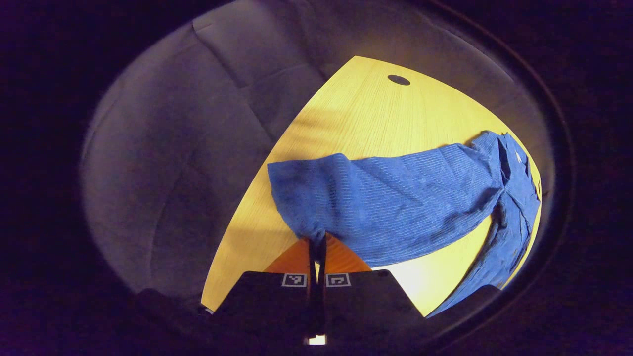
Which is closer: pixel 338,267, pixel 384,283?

Pixel 384,283.

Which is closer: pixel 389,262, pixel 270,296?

Pixel 270,296.

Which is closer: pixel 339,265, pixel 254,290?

Pixel 254,290.

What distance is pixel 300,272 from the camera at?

0.081 m.

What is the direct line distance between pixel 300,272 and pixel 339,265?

0.026 m.

